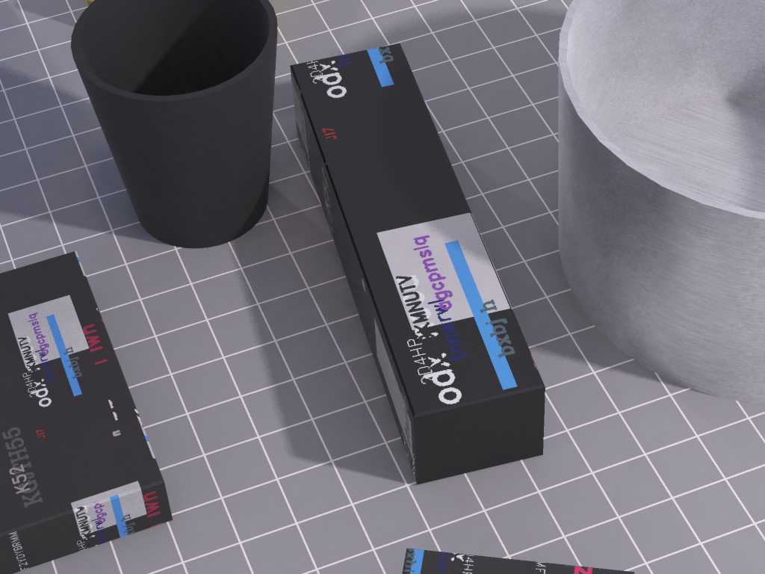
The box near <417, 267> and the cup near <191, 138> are 0.10 meters apart.
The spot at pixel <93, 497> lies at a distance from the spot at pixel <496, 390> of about 0.14 meters.
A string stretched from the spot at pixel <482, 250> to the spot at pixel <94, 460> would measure 0.16 meters.
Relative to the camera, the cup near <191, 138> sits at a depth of 0.66 meters.
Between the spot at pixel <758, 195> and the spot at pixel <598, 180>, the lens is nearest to the spot at pixel <598, 180>.
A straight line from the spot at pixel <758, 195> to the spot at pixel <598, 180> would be 0.12 meters long.
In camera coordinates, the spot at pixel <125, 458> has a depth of 0.62 meters.
